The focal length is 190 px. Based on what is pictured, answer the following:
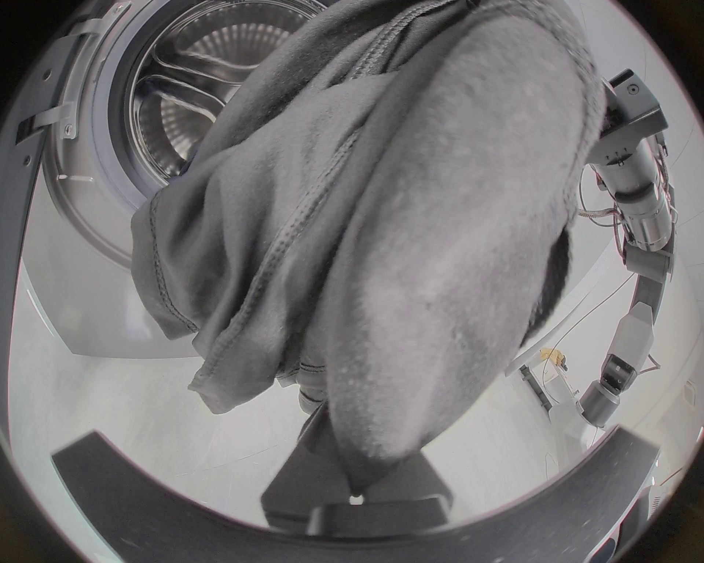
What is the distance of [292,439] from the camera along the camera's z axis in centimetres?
31.9

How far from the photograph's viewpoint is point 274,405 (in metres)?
0.355

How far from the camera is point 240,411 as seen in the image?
304 mm

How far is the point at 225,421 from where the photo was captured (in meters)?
0.271

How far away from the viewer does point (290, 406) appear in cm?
37.3

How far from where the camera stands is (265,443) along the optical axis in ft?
0.928
